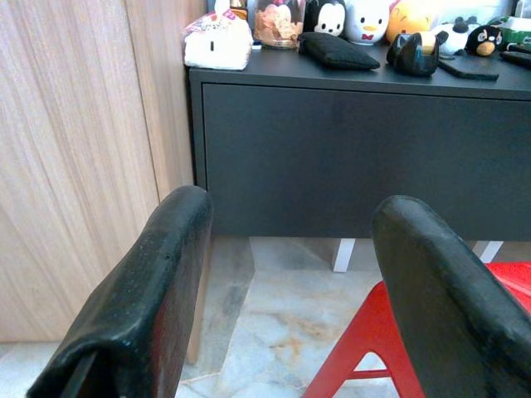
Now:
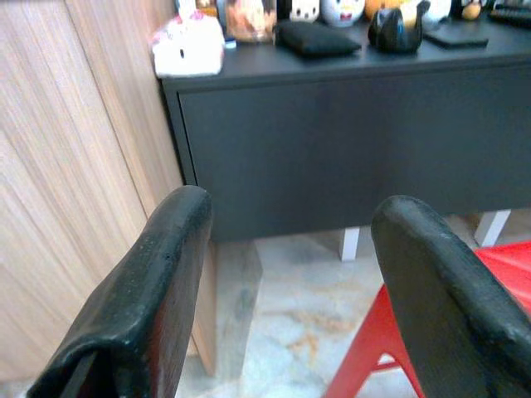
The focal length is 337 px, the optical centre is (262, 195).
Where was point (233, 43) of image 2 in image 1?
[259, 45]
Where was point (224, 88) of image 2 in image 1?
[246, 84]
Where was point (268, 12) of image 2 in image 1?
[295, 22]
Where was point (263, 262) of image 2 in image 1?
[256, 263]
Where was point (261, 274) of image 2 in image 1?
[253, 274]
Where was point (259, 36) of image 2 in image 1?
[284, 42]
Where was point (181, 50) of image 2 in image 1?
[211, 42]
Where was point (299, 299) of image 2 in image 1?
[287, 303]
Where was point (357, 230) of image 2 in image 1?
[352, 242]
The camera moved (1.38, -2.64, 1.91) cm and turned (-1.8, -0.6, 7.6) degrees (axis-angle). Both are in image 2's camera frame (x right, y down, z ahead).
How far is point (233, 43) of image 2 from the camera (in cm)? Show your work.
Match in image 1: (259, 45)
Lens distortion: small
Corrected for the turn = (259, 45) rotated by (1.8, 0.6, -7.6) degrees = (242, 34)
Disparity in x = 242 − 233 = 9 px, too small to triangulate
Depth ≈ 64.9 cm
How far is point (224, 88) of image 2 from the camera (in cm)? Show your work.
Match in image 1: (246, 84)
Lens distortion: small
Corrected for the turn = (246, 84) rotated by (1.8, 0.6, -7.6) degrees = (234, 75)
Disparity in y = 75 − 88 = -13 px
Pixels from centre = 75 − 195 = -120 px
Depth = (focal length × move down − pixels from centre × move ahead) ÷ disparity = (337 × (-2.64) − (-120) × 1.91) ÷ (-13) = (-889.68 − (-229.2)) ÷ (-13) = -660.48 ÷ (-13) = 50.8 cm
